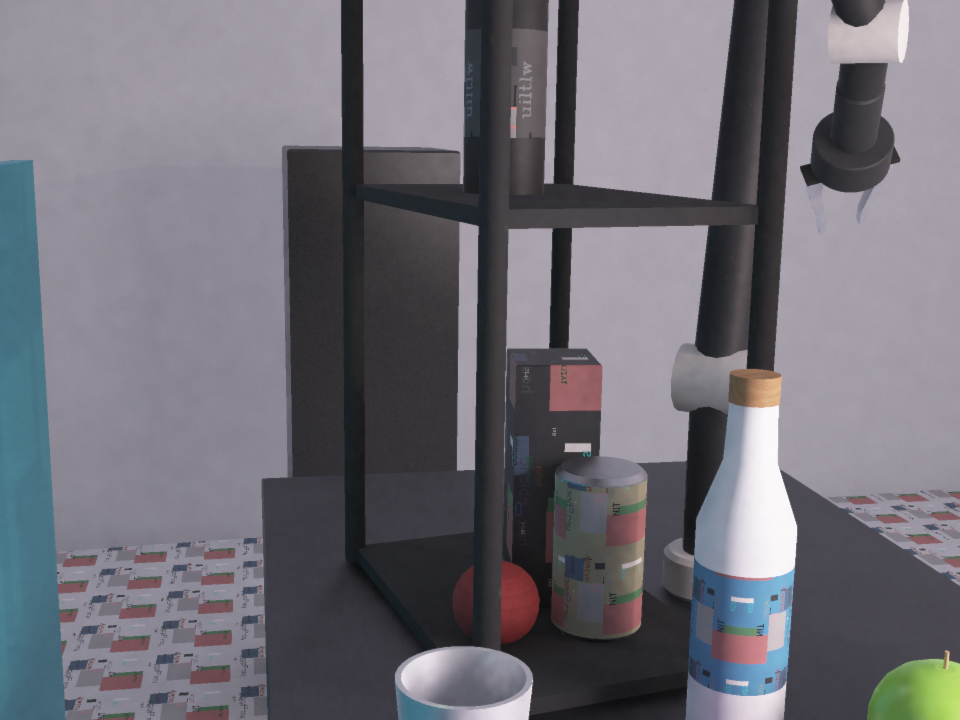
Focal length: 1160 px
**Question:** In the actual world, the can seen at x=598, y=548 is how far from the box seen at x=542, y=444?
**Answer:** Straight line: 3.7in.

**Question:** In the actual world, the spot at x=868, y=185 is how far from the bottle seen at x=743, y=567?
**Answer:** Straight line: 24.7in.

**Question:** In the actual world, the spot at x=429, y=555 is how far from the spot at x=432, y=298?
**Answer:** Straight line: 42.7in.

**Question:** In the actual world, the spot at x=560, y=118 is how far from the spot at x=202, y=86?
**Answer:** Straight line: 83.8in.

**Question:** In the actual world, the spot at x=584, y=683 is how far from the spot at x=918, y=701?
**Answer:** Straight line: 8.6in.

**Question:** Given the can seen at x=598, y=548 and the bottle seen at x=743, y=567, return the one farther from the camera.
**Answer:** Probably the can.

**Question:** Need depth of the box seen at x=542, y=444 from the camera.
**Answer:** Somewhere near 34.1in.

